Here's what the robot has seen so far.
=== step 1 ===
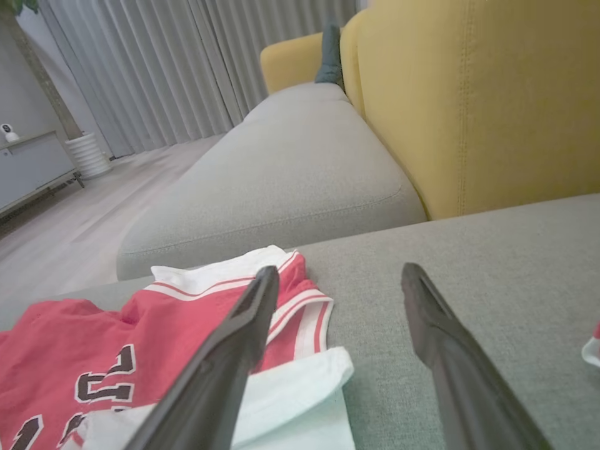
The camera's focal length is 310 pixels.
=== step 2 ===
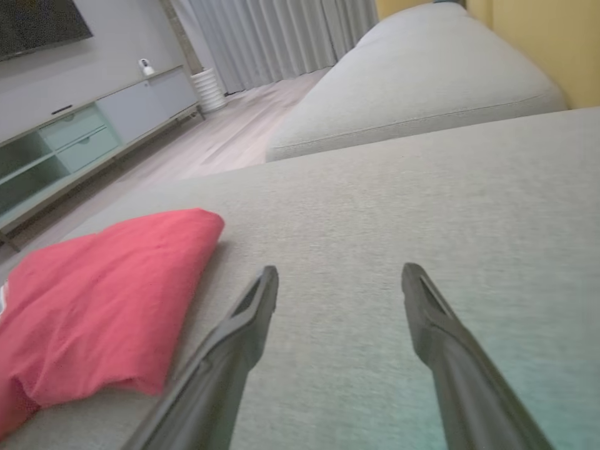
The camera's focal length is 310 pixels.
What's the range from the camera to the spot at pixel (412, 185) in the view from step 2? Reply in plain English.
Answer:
Seen from the camera, the spot at pixel (412, 185) in the view from step 2 lies at a depth of 0.244 m.
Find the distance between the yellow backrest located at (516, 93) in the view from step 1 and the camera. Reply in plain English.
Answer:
The yellow backrest located at (516, 93) in the view from step 1 is at a depth of 0.338 m.
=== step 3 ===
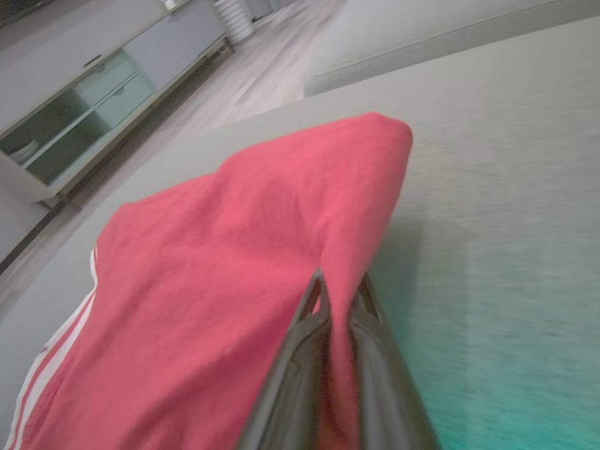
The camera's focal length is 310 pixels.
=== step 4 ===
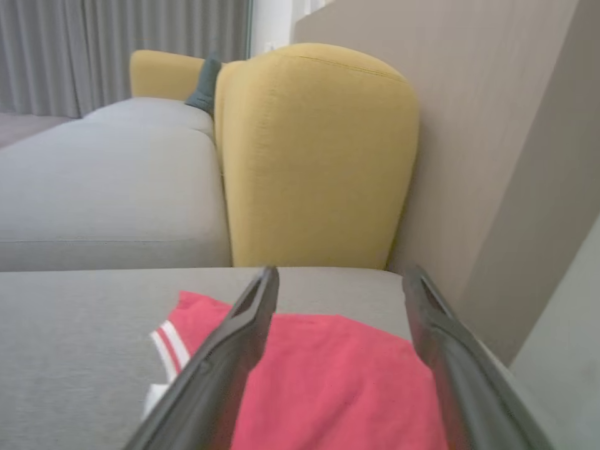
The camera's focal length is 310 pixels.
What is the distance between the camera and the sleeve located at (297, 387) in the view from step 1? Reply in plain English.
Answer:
The image puts the sleeve located at (297, 387) in the view from step 1 at a depth of 0.157 m.
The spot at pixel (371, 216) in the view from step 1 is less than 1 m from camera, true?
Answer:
yep
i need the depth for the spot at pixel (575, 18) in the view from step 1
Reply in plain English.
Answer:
Relative to the camera, the spot at pixel (575, 18) in the view from step 1 sits at a depth of 0.295 m.
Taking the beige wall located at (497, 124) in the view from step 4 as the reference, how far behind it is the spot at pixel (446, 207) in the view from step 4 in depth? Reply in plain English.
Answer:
Seen from the camera, the spot at pixel (446, 207) in the view from step 4 lies further off than the beige wall located at (497, 124) in the view from step 4 by about 0.082 m.
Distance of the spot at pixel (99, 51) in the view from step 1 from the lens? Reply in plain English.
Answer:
The spot at pixel (99, 51) in the view from step 1 lies at roughly 3.349 m from the camera.
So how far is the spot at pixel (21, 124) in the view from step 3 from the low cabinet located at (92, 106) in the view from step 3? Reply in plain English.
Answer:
The straight-line distance between the spot at pixel (21, 124) in the view from step 3 and the low cabinet located at (92, 106) in the view from step 3 is 0.379 m.
